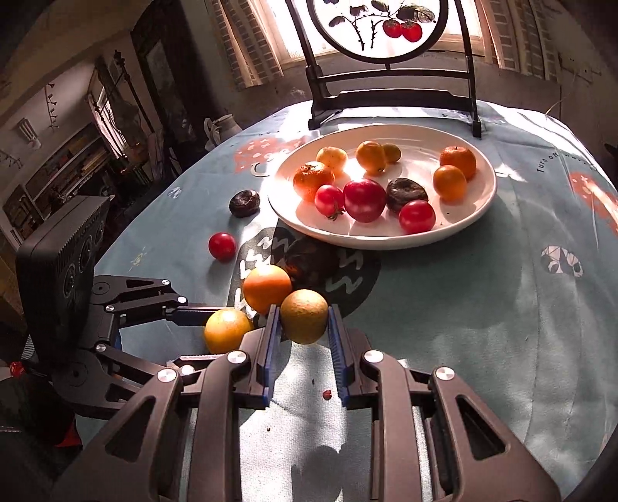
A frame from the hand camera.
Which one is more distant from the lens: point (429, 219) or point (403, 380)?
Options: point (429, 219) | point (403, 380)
point (429, 219)
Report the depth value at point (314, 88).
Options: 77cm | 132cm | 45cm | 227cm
45cm
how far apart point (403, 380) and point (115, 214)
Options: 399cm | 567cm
399cm
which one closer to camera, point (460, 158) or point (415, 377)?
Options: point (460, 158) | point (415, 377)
point (415, 377)
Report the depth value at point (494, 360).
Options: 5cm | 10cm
10cm
